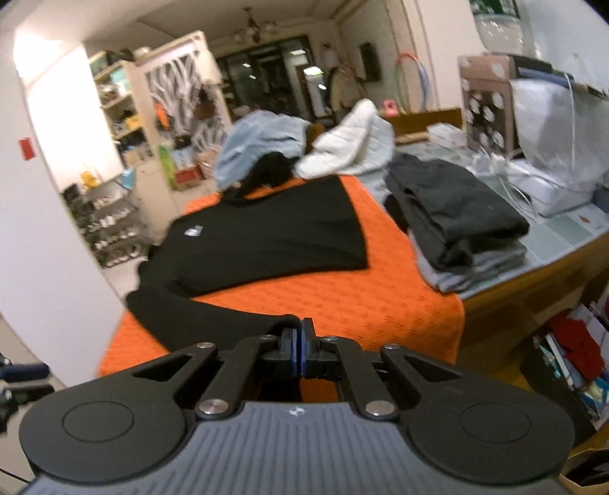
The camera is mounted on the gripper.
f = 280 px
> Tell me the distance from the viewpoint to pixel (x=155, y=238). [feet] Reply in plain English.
About 9.7 feet.
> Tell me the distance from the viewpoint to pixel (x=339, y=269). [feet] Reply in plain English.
About 1.7 feet.
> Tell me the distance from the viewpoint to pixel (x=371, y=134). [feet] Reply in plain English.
About 2.8 feet.
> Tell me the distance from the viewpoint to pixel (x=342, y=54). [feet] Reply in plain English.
About 14.5 feet.
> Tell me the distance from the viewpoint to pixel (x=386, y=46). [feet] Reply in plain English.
About 9.8 feet.
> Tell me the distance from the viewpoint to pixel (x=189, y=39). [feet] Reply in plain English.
About 6.9 feet.
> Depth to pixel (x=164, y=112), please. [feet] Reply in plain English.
It's 8.3 feet away.
